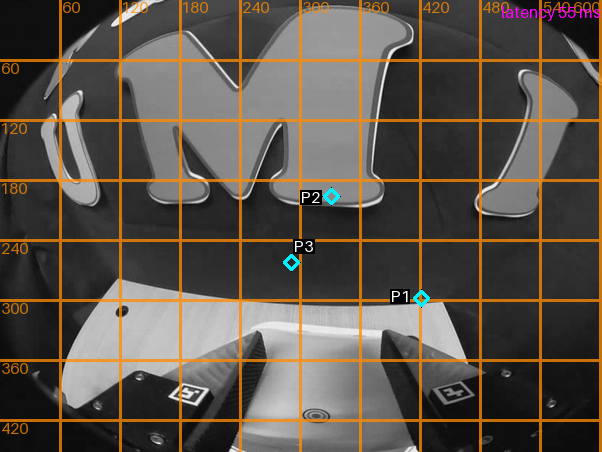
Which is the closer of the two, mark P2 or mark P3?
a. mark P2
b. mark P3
a. mark P2
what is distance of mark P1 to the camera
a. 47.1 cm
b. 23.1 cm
a. 47.1 cm
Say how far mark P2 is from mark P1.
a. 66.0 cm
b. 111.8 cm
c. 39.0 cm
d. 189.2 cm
c. 39.0 cm
